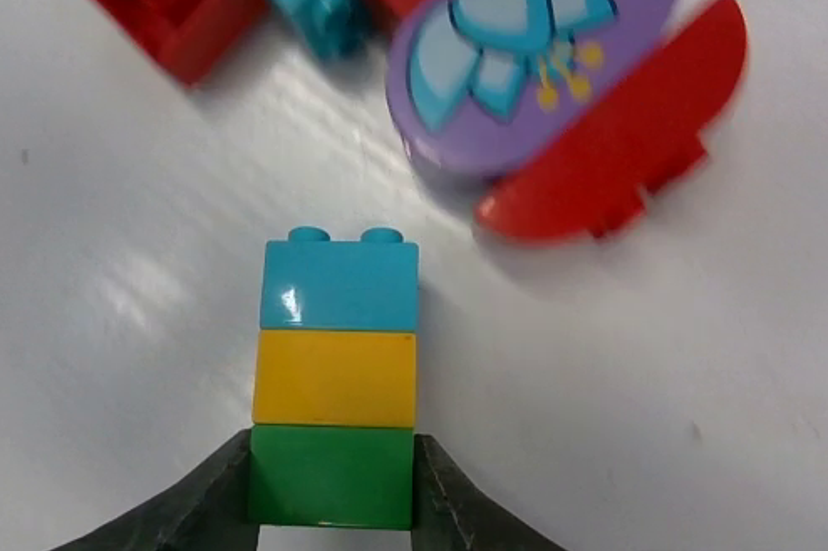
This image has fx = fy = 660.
The span of the yellow brick from edge to edge is 18 mm.
Measured from the camera, the red lego at (x=186, y=14) is 150 mm away.
From one end to the other, the yellow brick is roughly 31 mm.
From the viewpoint of this photo, the yellow brick is 129 mm away.
